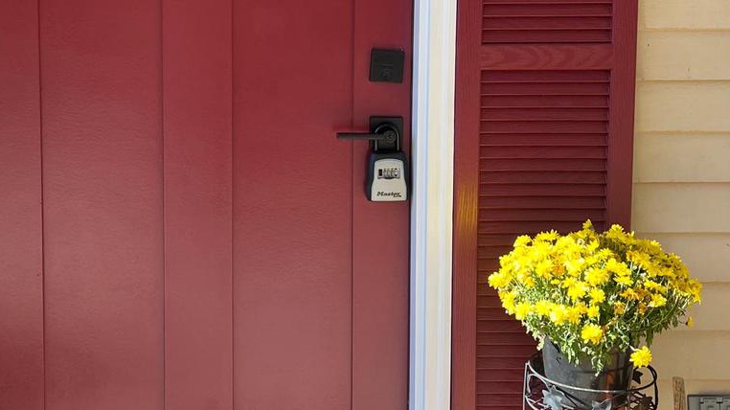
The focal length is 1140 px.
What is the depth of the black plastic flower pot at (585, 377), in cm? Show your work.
Edges: (541, 360), (630, 376)
Physical span ≈ 19.1 cm
Span in the image = √((630 - 541)² + (376 - 360)²) = 90 px
Distance = focal length · physical span / span in the image = 1140 · 19.1 / 90 = 241.9 cm
